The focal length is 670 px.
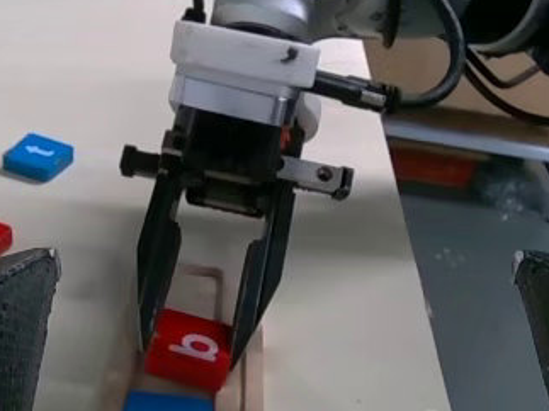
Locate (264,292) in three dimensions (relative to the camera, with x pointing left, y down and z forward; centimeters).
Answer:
(0.4, 3.4, 26.3)

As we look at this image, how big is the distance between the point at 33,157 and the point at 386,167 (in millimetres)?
229

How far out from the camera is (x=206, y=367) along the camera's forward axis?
0.246 m

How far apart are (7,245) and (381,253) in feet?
0.632

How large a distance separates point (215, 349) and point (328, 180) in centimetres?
8.8

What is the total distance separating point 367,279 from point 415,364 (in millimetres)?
59

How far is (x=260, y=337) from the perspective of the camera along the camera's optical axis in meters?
0.288

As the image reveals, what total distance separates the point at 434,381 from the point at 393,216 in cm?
13.2

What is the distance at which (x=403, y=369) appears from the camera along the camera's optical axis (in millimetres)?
293

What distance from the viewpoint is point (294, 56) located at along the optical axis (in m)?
0.243

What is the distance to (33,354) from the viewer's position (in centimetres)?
9.0

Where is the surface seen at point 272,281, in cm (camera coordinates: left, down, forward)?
(0.1, 3.0, 26.6)

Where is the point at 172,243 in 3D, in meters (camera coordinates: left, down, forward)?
(0.042, 0.015, 0.270)

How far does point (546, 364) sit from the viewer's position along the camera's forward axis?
9.8 cm

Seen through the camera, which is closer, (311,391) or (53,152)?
(311,391)

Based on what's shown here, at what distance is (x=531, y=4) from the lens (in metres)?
0.357

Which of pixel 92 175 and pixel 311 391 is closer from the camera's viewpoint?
pixel 311 391

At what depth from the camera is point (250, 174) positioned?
0.891 ft

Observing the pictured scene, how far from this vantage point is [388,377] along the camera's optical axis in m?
0.286

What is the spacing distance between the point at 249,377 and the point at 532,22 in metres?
0.238
